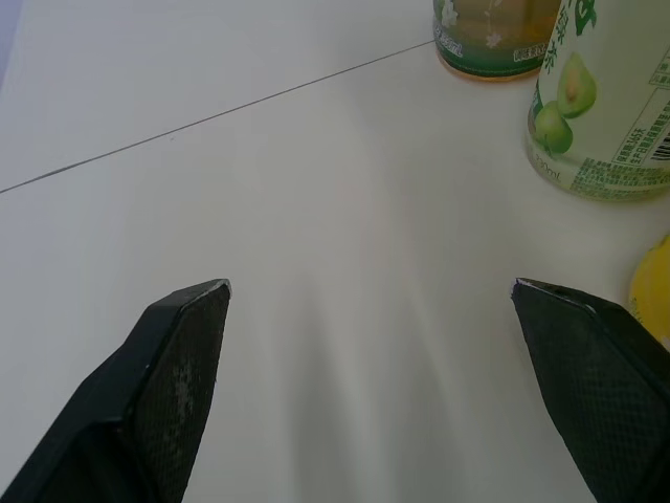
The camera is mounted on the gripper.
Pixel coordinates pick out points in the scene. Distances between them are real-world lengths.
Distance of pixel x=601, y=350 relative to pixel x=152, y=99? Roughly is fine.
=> 26 cm
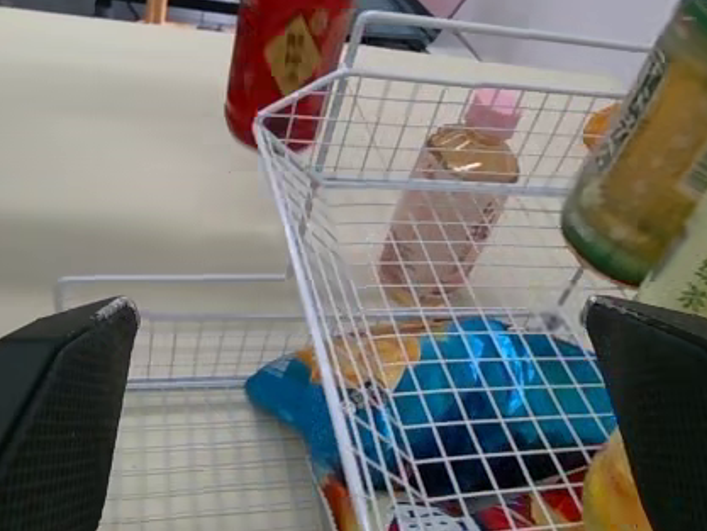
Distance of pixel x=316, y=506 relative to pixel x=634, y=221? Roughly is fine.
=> 20 cm
